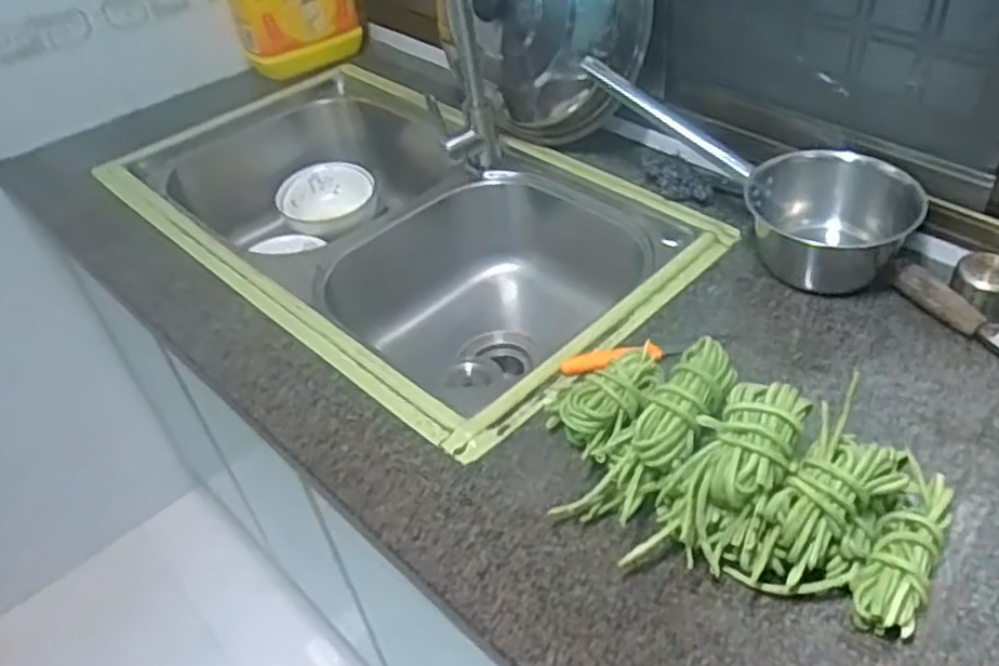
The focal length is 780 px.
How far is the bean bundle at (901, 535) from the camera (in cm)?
56.6
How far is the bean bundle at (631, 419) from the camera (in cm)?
61.6
